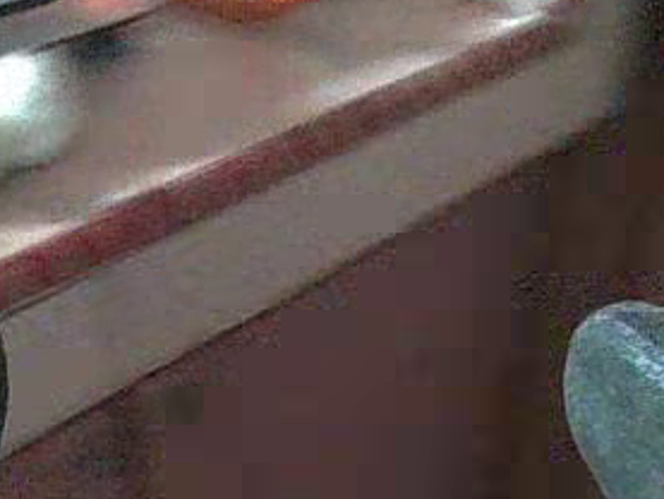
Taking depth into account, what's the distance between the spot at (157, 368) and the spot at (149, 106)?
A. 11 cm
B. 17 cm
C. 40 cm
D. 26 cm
A
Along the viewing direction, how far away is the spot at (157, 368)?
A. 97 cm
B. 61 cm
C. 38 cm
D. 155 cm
C
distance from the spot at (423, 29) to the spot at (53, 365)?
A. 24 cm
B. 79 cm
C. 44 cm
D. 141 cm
A
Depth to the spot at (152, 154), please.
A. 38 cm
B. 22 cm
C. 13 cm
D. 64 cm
A
